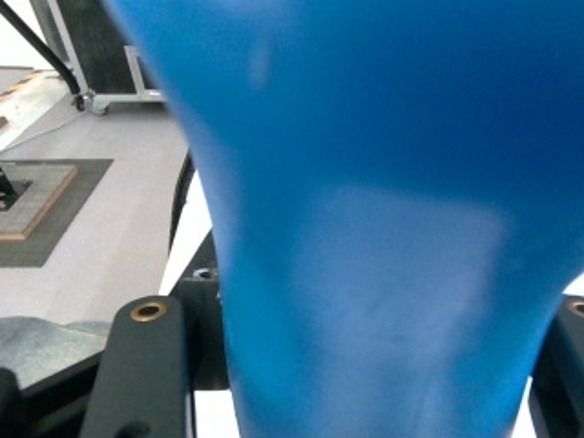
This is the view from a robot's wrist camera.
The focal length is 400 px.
Could you figure out which of the spot at 508,342 and the spot at 95,245 is farther away?
the spot at 95,245
camera distance: the spot at 157,250 less than the spot at 57,83?
yes
Give the 3D distance separating the spot at 157,250 and the spot at 508,342. Report lengths in feet.
4.3 feet
The spot at 187,207 is it farther from camera than the spot at 292,117?
yes
In this picture, how far from the camera is the spot at 128,274 (feet)?
4.0 feet
